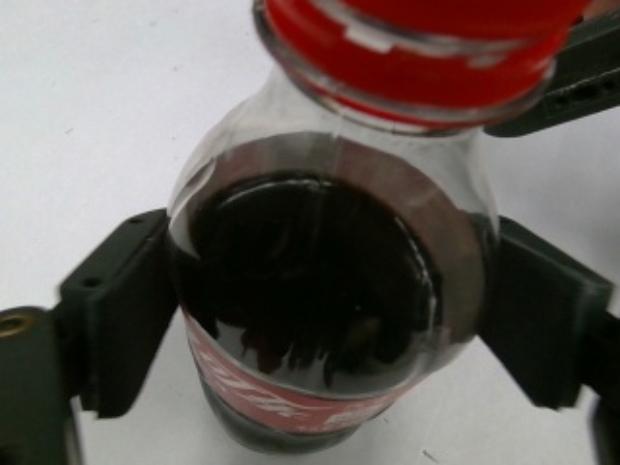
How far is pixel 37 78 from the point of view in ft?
0.774

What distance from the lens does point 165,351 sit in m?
0.164

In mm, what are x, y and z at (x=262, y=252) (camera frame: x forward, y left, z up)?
(68, 8, -3)

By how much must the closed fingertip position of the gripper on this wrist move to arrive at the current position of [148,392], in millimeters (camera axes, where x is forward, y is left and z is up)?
(41, 64, -53)

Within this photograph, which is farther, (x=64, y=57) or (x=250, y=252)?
(x=64, y=57)

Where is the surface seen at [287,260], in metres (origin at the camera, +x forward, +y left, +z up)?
(0.068, 0.004, -0.005)

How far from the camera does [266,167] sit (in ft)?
0.218

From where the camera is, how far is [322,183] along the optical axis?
65 millimetres

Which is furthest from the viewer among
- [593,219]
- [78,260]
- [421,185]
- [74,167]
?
[593,219]

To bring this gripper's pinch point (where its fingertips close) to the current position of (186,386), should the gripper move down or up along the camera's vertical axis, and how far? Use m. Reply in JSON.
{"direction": "down", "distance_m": 0.051}

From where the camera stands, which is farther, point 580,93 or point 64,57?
point 64,57

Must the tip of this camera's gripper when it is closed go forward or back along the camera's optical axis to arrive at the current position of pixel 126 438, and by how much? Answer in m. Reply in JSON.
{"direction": "forward", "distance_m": 0.031}

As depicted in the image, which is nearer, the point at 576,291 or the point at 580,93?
the point at 576,291

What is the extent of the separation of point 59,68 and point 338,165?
25.3cm

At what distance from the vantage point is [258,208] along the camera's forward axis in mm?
67

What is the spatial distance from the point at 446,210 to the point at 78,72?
0.254 meters

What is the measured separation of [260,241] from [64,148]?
0.629ft

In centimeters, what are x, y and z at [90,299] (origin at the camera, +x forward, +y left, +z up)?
(6.6, 3.6, -1.1)

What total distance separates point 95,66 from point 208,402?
212mm

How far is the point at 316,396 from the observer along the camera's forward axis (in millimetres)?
77

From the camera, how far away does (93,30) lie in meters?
0.268

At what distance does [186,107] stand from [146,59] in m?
0.052

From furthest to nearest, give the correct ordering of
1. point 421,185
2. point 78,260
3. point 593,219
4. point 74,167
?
point 593,219 > point 74,167 > point 78,260 > point 421,185

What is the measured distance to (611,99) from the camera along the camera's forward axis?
12.1 centimetres

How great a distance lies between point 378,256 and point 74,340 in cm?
5.1

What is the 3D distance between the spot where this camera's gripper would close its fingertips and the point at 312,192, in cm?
5.0

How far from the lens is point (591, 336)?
7.4 cm
